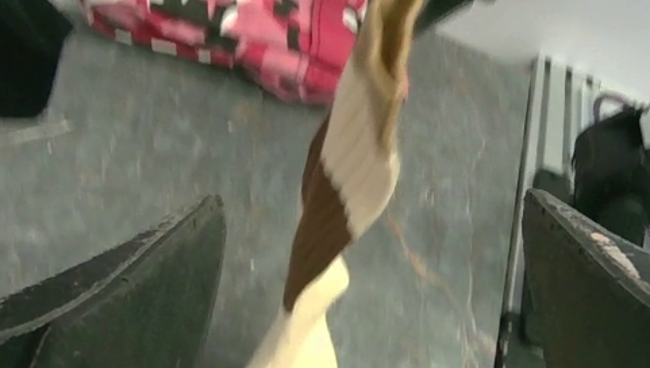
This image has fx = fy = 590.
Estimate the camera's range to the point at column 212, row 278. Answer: 144mm.
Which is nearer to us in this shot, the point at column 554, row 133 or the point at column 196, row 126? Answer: The point at column 196, row 126.
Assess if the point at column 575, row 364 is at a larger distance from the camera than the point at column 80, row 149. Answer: Nope.
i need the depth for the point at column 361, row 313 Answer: 435mm.
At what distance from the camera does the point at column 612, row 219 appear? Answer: 404mm.
